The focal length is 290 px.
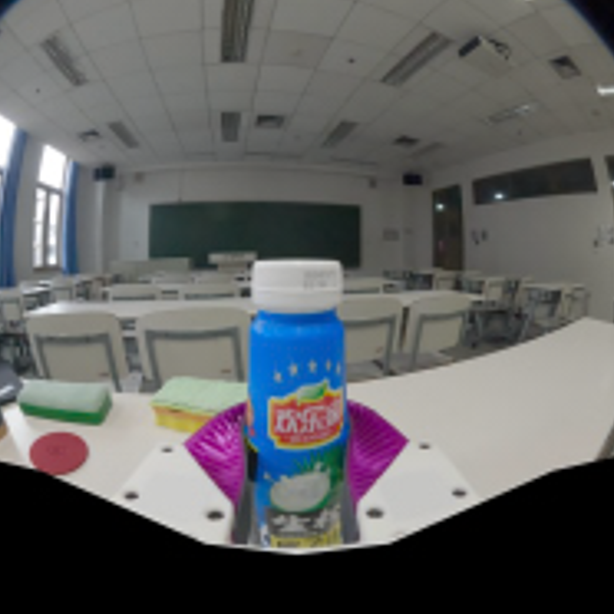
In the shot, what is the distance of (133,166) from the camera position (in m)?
4.582

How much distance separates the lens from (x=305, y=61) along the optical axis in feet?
6.850

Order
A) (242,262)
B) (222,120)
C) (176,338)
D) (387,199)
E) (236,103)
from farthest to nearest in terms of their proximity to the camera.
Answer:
(387,199), (242,262), (222,120), (236,103), (176,338)

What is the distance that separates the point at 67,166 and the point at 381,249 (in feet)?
23.418

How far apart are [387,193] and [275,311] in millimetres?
7202

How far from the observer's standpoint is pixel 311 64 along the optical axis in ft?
7.037

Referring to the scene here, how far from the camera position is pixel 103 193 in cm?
446.9

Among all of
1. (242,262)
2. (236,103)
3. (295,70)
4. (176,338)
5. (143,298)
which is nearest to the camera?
(176,338)

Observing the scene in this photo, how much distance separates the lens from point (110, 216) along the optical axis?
15.757 feet

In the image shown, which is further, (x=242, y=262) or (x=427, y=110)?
(x=242, y=262)

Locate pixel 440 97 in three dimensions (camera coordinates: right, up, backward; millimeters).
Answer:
(1723, 2595, -2595)

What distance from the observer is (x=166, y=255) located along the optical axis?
5.183 meters

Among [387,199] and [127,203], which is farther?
[387,199]

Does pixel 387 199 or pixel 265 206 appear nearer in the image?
pixel 265 206

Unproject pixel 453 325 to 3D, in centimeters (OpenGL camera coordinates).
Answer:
(77.3, -10.2, -138.2)

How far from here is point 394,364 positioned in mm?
1402

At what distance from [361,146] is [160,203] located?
4142mm

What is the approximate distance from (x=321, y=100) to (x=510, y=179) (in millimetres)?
3736

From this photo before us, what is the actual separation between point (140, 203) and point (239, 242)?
91.86 inches

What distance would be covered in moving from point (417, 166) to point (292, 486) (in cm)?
697.2

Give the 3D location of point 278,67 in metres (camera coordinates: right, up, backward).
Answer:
(-0.265, 2.448, -2.187)

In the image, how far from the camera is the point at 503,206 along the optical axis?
425.5cm

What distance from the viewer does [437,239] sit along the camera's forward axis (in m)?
6.305
